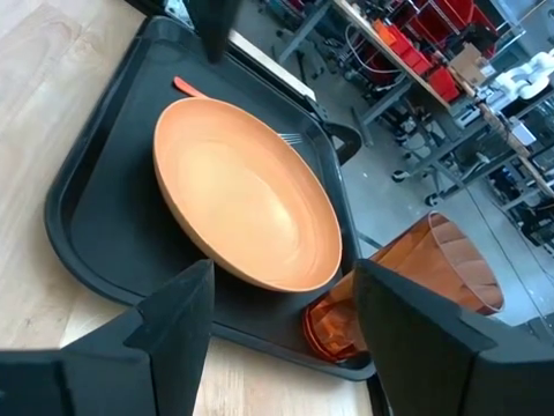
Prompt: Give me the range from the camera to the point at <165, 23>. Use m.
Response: 0.490 m

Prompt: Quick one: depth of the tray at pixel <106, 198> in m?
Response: 0.292 m

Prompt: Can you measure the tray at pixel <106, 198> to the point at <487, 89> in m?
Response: 3.706 m

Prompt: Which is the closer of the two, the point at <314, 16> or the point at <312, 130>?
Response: the point at <312, 130>

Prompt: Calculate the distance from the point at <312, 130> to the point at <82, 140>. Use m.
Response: 0.424 m

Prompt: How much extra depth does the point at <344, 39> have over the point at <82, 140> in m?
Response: 3.432 m

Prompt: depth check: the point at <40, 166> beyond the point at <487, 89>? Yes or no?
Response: no

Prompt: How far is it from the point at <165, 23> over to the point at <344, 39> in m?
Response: 3.603 m

